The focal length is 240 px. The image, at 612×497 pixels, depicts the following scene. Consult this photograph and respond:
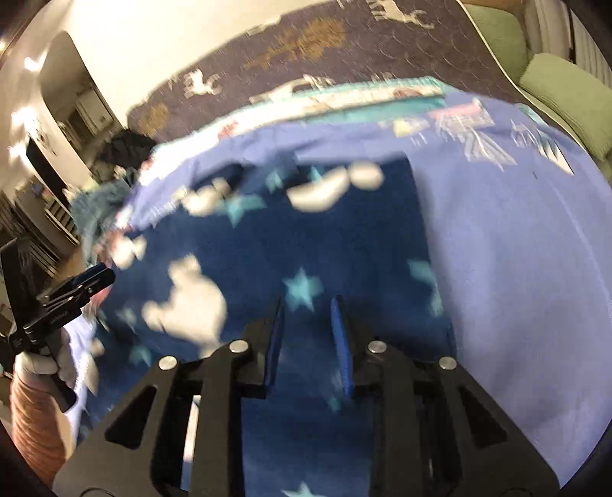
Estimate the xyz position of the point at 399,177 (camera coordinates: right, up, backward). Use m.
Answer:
(0.083, 0.060, -0.197)

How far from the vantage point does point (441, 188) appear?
19.9cm

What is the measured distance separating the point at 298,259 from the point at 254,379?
107mm

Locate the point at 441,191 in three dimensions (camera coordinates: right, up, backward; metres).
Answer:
(0.128, 0.050, -0.197)

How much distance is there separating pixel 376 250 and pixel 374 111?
49.0 cm

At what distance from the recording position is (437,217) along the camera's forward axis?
0.180 meters

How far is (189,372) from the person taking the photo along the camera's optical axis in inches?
2.55

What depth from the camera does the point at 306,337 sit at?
14.0cm

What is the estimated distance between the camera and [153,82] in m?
0.923

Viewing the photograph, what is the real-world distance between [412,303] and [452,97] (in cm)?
49.9

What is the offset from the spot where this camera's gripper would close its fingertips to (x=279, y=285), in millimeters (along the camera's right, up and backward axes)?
(-20, 8, -30)

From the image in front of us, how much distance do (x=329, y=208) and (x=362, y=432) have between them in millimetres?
161

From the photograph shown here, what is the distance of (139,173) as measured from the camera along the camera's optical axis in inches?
34.50

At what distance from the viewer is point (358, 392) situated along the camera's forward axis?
6.4 cm

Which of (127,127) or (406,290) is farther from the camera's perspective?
(127,127)

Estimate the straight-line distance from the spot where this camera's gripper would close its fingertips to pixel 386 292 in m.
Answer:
0.049

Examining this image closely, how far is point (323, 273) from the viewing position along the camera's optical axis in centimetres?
15.6

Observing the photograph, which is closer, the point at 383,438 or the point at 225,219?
the point at 383,438

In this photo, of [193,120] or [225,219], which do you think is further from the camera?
[193,120]

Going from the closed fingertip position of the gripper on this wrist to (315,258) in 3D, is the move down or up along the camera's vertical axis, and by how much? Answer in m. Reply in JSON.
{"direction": "up", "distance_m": 0.026}

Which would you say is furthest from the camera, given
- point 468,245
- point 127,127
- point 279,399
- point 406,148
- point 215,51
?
point 127,127

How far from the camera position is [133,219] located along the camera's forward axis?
0.658 m

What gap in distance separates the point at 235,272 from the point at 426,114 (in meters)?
0.365

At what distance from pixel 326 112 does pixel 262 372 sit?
62.6cm

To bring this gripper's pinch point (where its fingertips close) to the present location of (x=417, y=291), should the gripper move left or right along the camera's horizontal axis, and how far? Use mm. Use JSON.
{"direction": "right", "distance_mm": 67}

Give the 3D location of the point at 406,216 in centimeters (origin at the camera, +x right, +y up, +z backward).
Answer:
(7.7, 2.1, -17.2)

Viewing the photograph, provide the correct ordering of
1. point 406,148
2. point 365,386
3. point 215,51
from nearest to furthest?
point 365,386, point 406,148, point 215,51
